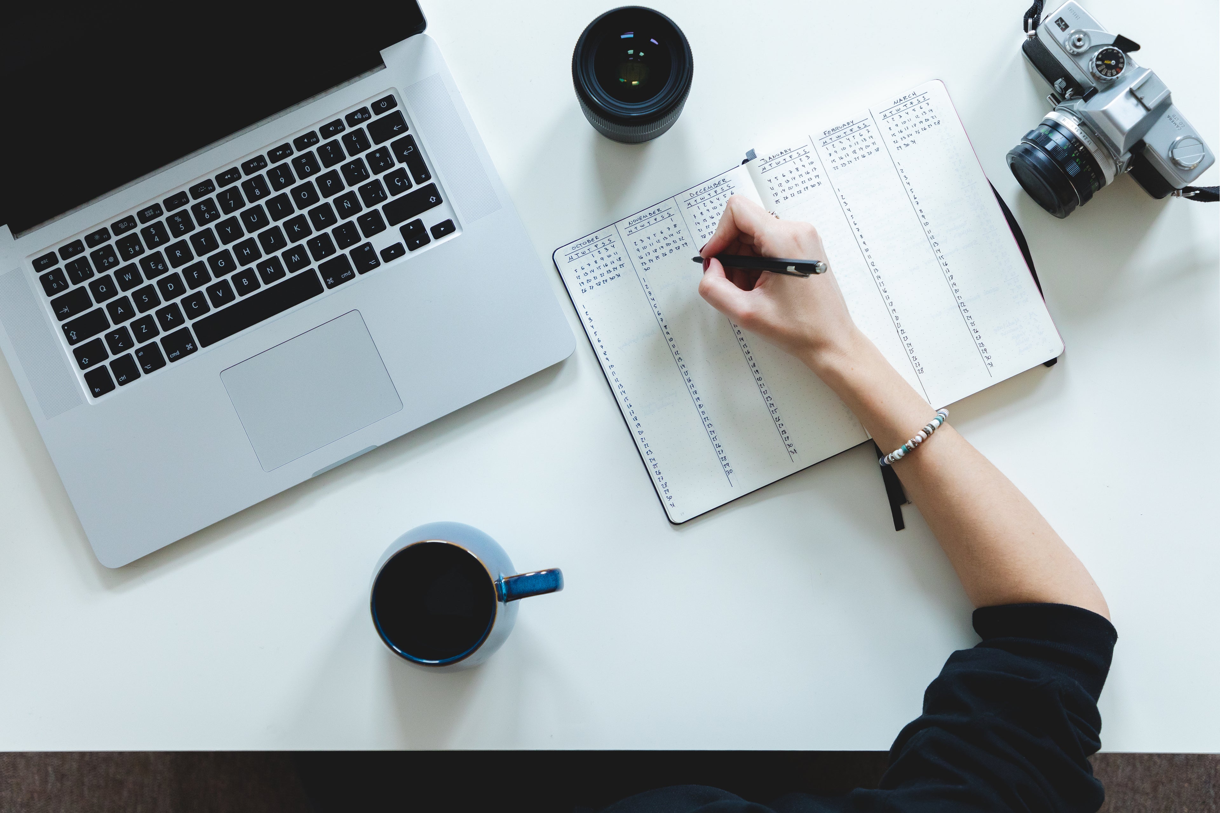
Width-wise, the detached camera lens at pixel (632, 73) comes in at 7.8 cm.
The estimate for the length of the laptop keyboard is 26.8 cm.
Along its longest axis, the black keyboard key at pixel (258, 308) measures 8.8 cm.
The black keyboard key at pixel (258, 308) appears at a camera distance of 58.3 cm.
Between the open notebook and the notebook page at pixel (695, 359), the bigger item is the open notebook.
